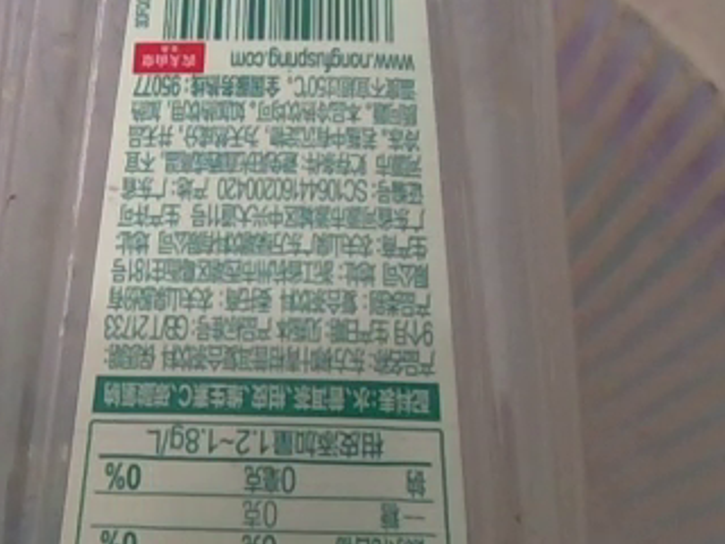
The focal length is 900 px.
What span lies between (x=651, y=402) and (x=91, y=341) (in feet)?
0.33

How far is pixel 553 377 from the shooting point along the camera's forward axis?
0.08 m

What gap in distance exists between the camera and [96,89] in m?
0.08

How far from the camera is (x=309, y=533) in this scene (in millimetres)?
68

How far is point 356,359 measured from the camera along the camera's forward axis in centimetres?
7.4

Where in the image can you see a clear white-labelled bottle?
(259,323)

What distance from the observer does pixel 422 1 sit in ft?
0.29

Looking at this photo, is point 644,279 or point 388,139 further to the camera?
point 644,279

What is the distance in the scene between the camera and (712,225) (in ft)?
0.41

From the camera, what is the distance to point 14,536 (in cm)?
6.7

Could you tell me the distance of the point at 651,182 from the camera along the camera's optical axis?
5.25 inches

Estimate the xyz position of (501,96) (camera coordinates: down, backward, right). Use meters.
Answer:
(-0.016, -0.085, 0.013)

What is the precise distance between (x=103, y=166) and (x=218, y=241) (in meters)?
0.01

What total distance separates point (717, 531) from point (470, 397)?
0.08 m

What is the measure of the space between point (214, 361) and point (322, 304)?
0.034ft

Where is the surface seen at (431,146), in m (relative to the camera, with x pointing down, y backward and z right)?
(-0.011, -0.082, 0.006)

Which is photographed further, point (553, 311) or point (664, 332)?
point (664, 332)
